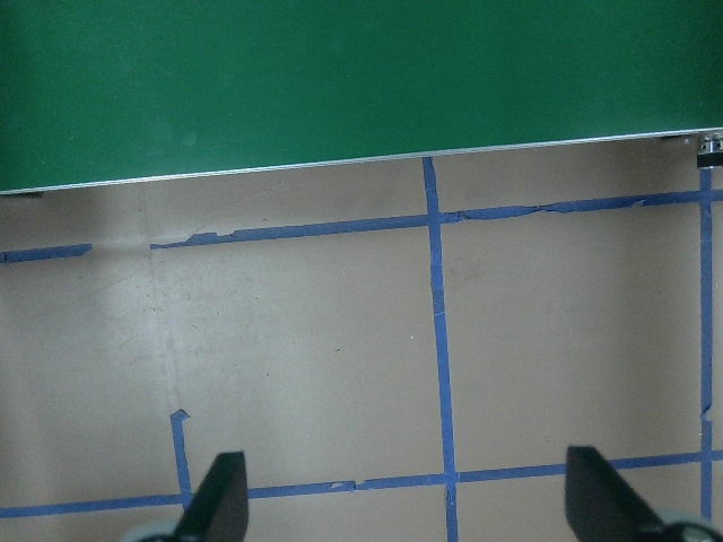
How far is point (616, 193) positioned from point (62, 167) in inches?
17.41

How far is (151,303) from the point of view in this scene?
0.464 meters

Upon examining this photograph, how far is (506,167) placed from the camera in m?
0.450

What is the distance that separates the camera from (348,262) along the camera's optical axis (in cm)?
46.0

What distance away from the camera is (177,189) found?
0.452 meters

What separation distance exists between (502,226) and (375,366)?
167 millimetres

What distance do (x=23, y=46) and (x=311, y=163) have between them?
21.8 centimetres

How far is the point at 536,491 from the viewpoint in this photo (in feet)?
1.589

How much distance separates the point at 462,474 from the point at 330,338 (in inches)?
6.97

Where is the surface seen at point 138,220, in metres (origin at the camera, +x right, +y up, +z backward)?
(-0.198, 0.043, -0.455)

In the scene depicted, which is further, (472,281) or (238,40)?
(472,281)

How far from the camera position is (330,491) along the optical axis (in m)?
0.484

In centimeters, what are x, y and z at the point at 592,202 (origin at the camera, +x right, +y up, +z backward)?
(19.7, 5.9, -45.4)

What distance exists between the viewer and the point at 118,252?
45.8cm

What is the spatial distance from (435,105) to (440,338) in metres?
0.202

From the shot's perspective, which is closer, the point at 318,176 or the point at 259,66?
the point at 259,66

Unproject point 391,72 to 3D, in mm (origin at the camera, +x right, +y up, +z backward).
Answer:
(18, 142, -374)

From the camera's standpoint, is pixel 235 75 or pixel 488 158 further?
pixel 488 158

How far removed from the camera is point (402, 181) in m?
0.451

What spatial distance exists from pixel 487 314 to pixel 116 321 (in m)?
0.330

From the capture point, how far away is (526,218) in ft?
1.494
